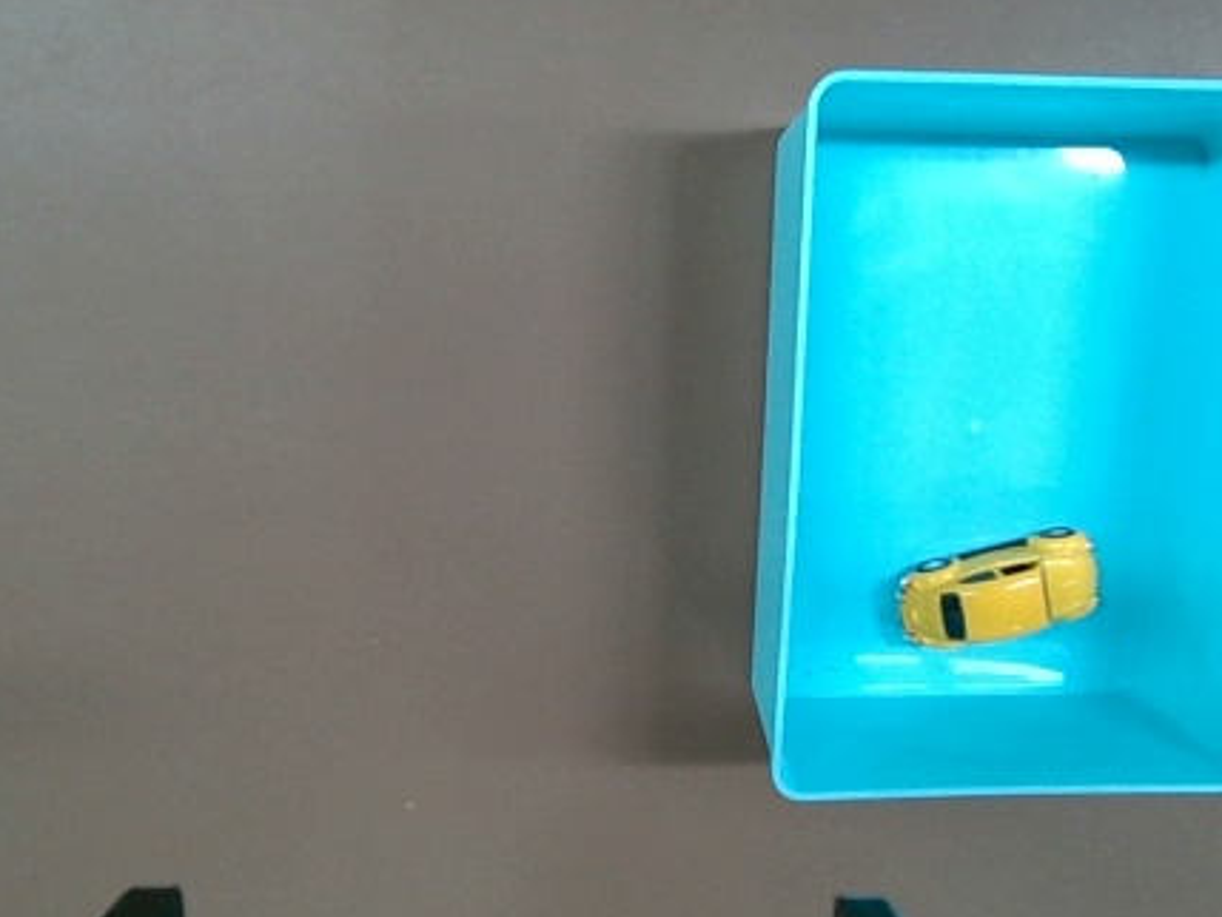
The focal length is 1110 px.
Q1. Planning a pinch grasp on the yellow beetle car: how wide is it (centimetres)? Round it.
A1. 5 cm

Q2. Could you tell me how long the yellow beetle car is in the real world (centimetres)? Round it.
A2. 10 cm

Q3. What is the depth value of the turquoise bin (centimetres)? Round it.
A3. 56 cm

